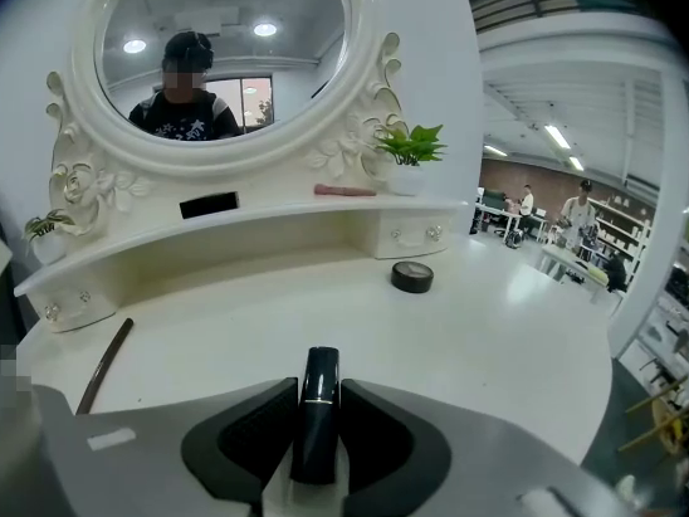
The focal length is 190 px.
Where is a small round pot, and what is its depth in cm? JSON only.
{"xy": [413, 274], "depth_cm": 20.1}
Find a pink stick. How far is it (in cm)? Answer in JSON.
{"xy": [345, 190], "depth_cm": 23.8}
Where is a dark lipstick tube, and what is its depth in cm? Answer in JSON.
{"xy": [319, 435], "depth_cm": 8.8}
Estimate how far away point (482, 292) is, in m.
0.196
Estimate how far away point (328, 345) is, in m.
0.145
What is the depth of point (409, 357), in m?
0.131
